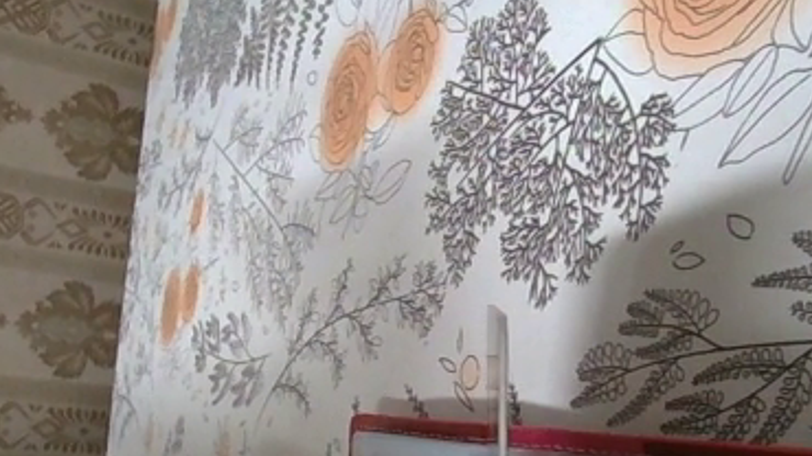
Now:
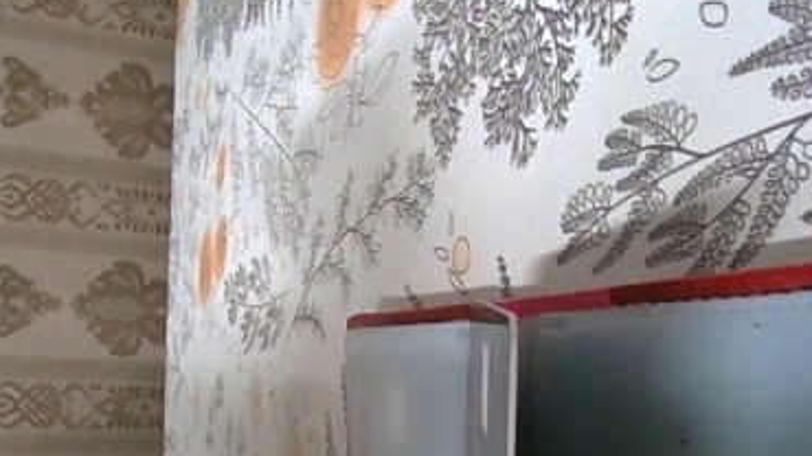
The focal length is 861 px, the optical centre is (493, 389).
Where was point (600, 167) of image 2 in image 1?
[620, 330]
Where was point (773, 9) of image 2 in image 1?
[796, 241]
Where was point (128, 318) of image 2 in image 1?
[74, 340]
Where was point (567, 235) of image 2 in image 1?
[583, 383]
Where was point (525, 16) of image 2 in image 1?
[552, 170]
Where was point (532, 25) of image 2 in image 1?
[558, 180]
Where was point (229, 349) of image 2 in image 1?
[194, 396]
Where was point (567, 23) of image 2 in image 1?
[595, 190]
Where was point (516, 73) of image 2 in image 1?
[539, 220]
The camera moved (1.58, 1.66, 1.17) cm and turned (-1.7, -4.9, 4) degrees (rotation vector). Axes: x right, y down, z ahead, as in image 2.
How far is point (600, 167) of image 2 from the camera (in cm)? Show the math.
Same point in image 1: (620, 330)
Lens distortion: small
Corrected for the turn = (620, 330) rotated by (1.7, 4.9, -4) degrees = (691, 292)
Parallax in y = 292 − 167 = 125 px
Pixels from centre = 292 − 389 = -97 px
Depth = (focal length × move down − pixels from centre × move ahead) ÷ parallax = (861 × 1.66 − (-97) × 1.17) ÷ 125 = (1429.26 − (-113.49)) ÷ 125 = 1542.75 ÷ 125 = 12.3 cm
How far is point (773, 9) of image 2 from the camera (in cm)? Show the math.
Same point in image 1: (796, 241)
Lens distortion: small
Corrected for the turn = (796, 241) rotated by (1.7, 4.9, -4) degrees = (871, 185)
Parallax in y = 185 − 9 = 176 px
Pixels from centre = 185 − 389 = -204 px
Depth = (focal length × move down − pixels from centre × move ahead) ÷ parallax = (861 × 1.66 − (-204) × 1.17) ÷ 176 = (1429.26 − (-238.68)) ÷ 176 = 1667.94 ÷ 176 = 9.5 cm
